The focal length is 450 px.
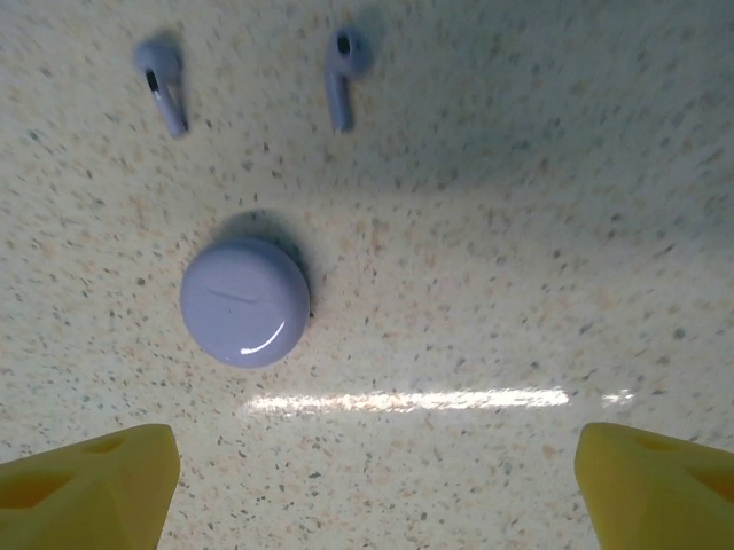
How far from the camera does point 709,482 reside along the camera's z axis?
0.070 metres

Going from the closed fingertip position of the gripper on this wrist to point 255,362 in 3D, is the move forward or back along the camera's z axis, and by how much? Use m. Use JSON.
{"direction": "forward", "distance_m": 0.070}

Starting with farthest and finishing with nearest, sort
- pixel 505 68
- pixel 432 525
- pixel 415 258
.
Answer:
1. pixel 432 525
2. pixel 415 258
3. pixel 505 68

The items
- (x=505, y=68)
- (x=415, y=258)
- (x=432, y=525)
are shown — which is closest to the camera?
(x=505, y=68)

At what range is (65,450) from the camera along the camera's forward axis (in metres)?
0.078

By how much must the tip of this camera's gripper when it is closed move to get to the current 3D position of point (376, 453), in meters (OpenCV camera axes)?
(0.002, 0.036, 0.088)

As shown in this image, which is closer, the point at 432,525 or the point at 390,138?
the point at 390,138

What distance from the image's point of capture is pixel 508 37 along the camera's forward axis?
0.452 ft

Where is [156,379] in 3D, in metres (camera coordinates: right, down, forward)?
(-0.094, 0.045, 0.199)

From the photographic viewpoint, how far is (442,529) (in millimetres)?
182

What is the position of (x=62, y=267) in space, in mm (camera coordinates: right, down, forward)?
(-136, -5, 197)

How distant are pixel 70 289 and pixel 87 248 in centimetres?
2.3

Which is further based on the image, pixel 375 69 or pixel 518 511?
pixel 518 511

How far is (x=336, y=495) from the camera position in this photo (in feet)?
0.625

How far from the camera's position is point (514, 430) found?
16.6cm

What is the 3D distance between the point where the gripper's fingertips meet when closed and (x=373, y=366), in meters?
0.080

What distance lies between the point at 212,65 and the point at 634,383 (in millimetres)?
186

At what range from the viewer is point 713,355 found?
0.145 m

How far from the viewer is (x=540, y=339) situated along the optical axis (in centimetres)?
15.6

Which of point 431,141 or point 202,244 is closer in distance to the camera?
point 431,141

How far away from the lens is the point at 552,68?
13.7cm

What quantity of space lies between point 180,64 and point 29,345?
0.152 metres

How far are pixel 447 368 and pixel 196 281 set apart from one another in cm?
9.7

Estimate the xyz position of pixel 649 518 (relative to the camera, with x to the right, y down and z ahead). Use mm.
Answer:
(45, 38, 71)

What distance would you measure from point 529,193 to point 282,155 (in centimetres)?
8.7

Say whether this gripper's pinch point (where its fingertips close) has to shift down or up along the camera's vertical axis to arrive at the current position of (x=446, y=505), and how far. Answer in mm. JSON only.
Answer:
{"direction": "down", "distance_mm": 56}
